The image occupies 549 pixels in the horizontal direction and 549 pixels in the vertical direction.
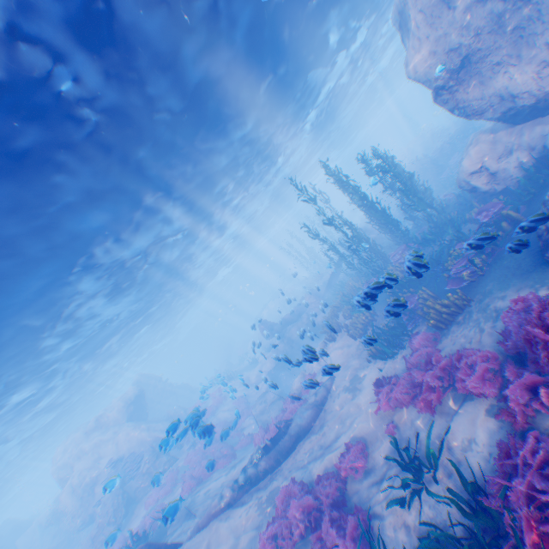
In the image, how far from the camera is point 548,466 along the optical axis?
4.16m

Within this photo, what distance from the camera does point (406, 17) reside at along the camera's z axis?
11.3 m

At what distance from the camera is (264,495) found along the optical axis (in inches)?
391

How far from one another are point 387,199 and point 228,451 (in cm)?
3082

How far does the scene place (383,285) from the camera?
296 inches

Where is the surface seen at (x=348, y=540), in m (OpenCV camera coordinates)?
(1.66, 5.96, 6.14)

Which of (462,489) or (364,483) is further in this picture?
(364,483)

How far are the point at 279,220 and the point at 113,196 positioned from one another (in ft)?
154

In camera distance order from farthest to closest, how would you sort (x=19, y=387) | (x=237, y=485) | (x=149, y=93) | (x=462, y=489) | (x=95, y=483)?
(x=95, y=483) > (x=19, y=387) > (x=237, y=485) > (x=149, y=93) > (x=462, y=489)

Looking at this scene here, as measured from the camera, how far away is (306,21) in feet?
43.4

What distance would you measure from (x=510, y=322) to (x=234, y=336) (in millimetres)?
65435

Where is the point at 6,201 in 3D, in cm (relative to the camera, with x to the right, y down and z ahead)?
(-771, -211, 789)

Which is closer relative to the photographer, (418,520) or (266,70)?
(418,520)

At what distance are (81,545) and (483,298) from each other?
86.7 feet

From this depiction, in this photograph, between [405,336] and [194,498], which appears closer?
[405,336]

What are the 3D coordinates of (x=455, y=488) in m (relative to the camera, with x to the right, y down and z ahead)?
(3.65, 4.33, 5.55)

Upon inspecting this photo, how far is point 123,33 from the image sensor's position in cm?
712

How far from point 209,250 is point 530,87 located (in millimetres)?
26558

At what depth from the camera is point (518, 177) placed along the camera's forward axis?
931 centimetres

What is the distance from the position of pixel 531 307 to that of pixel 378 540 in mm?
5865

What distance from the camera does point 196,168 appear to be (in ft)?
49.2

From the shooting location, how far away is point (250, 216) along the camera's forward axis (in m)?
34.0

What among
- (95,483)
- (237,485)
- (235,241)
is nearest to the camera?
(237,485)
